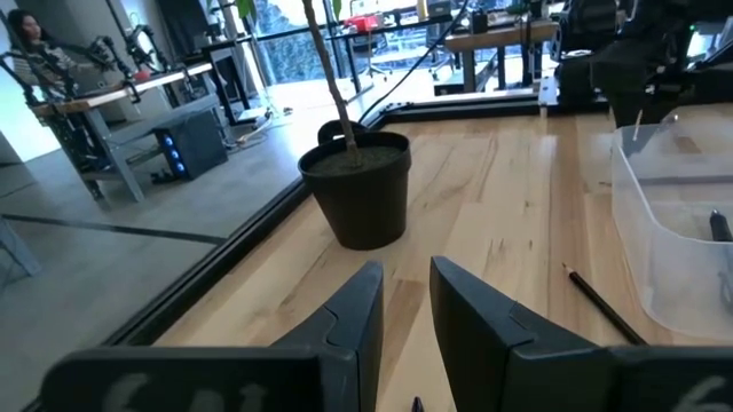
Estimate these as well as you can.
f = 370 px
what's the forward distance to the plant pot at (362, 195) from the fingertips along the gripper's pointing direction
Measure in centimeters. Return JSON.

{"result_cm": 24.5}

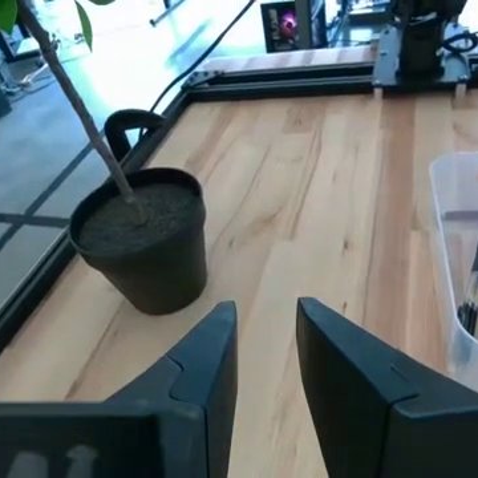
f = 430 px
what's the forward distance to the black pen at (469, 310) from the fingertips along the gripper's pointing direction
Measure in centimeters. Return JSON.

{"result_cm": 21.1}

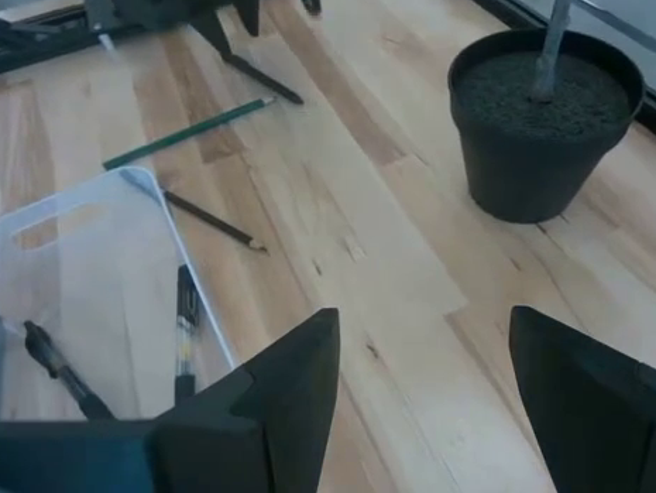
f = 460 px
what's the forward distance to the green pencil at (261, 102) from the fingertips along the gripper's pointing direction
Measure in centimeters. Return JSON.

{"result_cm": 38.8}

